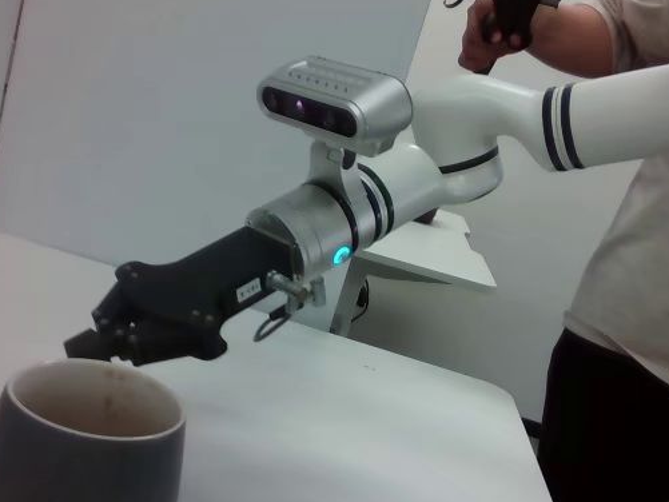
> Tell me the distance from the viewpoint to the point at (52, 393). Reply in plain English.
Relative to the camera, the point at (52, 393) sits at a depth of 382 millimeters.
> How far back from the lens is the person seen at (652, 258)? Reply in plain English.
The distance between the lens and the person seen at (652, 258) is 861 millimeters.
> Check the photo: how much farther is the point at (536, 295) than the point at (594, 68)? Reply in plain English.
The distance from the camera to the point at (536, 295) exceeds that to the point at (594, 68) by 1575 millimeters.
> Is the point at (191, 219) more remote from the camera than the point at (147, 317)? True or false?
True.
